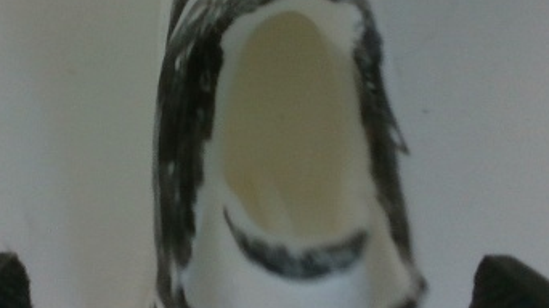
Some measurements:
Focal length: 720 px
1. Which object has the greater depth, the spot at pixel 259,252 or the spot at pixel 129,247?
spot at pixel 129,247
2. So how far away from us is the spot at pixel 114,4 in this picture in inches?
6.6
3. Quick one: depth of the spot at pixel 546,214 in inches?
7.8
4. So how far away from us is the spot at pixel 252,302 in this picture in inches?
4.7
